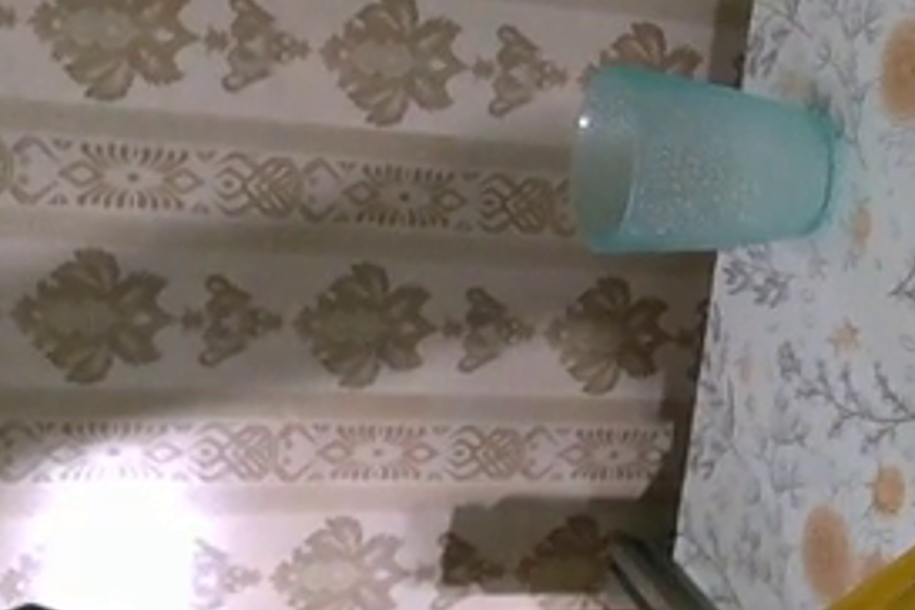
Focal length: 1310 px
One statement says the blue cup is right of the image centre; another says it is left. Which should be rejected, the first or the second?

The second

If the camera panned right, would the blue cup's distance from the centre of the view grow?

No

